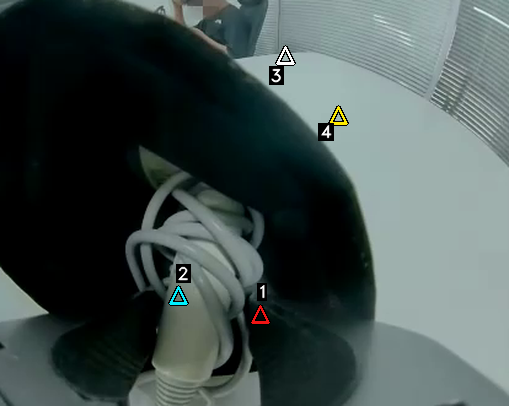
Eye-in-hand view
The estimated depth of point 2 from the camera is 6 cm.
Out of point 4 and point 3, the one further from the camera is point 3.
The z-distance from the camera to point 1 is 6 cm.
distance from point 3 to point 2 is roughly 69 cm
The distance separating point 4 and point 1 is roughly 30 cm.
